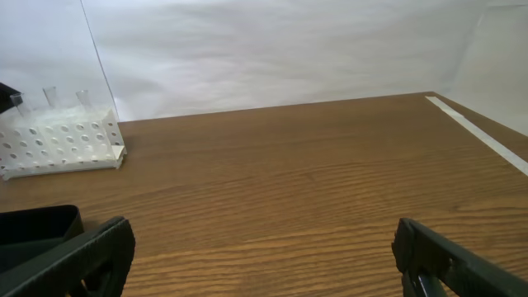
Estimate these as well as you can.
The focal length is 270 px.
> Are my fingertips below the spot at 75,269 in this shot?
no
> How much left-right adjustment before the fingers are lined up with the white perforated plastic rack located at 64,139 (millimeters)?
326 millimeters to the left
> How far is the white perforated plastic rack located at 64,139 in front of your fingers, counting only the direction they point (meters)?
0.265 meters
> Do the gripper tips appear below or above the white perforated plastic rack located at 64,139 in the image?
below
